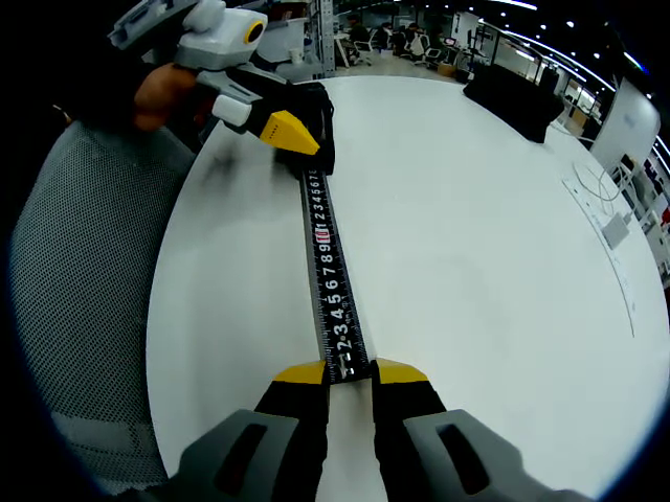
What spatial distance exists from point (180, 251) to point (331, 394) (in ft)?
0.603

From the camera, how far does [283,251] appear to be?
16.7 centimetres

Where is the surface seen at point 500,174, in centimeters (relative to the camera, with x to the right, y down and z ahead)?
(19.8, -10.5, 21.6)

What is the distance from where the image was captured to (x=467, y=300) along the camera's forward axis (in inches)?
5.56

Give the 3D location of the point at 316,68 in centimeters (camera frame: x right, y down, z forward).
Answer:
(-12.4, -84.4, 72.5)

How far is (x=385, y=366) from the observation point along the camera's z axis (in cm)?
9.4

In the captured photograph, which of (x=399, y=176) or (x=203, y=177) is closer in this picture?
(x=399, y=176)

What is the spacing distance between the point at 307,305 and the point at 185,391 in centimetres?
12.0

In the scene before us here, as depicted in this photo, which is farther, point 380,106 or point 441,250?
point 380,106

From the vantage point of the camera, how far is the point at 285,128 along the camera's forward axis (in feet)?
0.499

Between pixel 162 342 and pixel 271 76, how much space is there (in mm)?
282

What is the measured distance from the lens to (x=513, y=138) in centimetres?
27.9

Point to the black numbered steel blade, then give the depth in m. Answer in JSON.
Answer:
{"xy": [330, 273], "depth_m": 0.142}

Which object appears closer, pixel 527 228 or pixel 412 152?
pixel 527 228

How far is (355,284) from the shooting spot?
152mm

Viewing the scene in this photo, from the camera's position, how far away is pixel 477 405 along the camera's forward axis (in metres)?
0.103

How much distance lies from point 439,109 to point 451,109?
0.117 ft

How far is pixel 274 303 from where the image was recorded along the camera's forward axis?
0.480ft

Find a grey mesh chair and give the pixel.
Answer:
[85,315]
